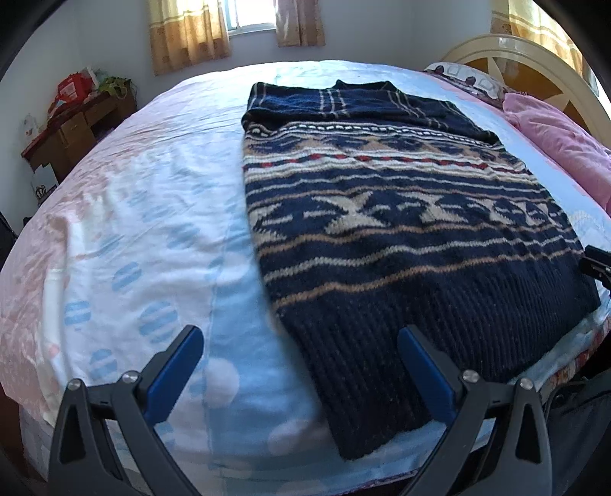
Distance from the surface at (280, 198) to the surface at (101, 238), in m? Roughly 0.189 meters in a straight line.
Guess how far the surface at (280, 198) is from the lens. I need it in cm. It's 17.7 centimeters away.
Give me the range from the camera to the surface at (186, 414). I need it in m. Around 0.093 meters.
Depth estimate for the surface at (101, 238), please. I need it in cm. 17.5 centimeters, roughly.
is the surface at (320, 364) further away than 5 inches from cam No
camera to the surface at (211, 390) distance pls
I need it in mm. 102 millimeters from the camera.
